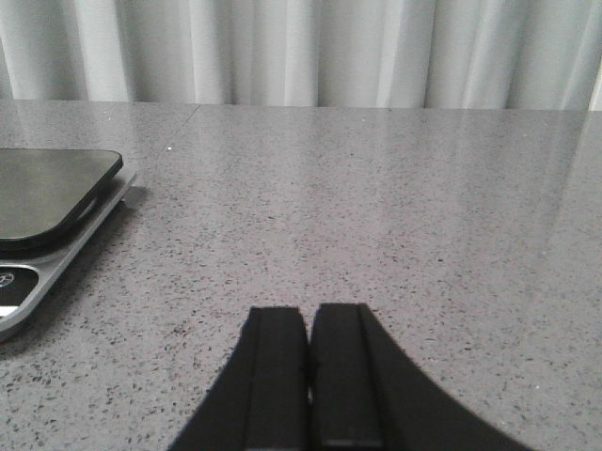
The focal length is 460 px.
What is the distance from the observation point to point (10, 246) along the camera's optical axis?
25.4 cm

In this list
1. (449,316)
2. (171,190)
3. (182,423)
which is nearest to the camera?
(182,423)

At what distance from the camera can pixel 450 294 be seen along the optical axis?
0.889 ft

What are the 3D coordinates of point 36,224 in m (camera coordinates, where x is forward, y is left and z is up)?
(0.268, 0.155, -0.005)

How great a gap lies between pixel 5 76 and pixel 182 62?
0.28 m

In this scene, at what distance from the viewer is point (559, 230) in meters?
0.34

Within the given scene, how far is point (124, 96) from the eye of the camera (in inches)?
27.58

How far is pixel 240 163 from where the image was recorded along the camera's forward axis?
1.524ft

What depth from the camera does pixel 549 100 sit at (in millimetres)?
673

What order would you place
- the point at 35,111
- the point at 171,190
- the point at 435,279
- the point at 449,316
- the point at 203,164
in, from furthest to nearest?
the point at 35,111
the point at 203,164
the point at 171,190
the point at 435,279
the point at 449,316

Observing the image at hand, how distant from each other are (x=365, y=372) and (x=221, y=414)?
0.03 m

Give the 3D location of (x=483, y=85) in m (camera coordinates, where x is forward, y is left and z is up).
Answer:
(0.662, -0.256, 0.185)

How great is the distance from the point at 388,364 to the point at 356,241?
0.794 ft

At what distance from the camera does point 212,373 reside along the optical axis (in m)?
0.21

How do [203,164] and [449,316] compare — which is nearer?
[449,316]

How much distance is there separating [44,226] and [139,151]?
0.804ft

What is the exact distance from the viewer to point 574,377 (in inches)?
8.48

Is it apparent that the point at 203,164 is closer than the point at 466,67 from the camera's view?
Yes

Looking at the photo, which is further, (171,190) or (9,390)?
(171,190)

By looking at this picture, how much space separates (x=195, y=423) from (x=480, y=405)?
16.8 centimetres

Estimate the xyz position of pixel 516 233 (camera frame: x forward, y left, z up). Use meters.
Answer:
(0.337, -0.154, -0.013)

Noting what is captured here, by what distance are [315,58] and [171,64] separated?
0.22m

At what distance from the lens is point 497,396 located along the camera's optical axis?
20.5 cm
